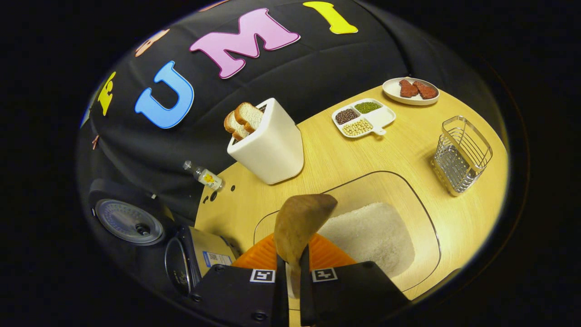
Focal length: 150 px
Input: Which is further into the scene, the wooden spoon @ 299,222 or the surface at 286,78?
Output: the surface at 286,78
Input: Report the depth value at the surface at 264,231. I need it in mm.
Output: about 313 mm
Input: distance from camera to the surface at 384,86 (mm)?
Output: about 359 mm
Input: The surface at 246,146 and the surface at 258,185: which is further from the camera?
Output: the surface at 258,185
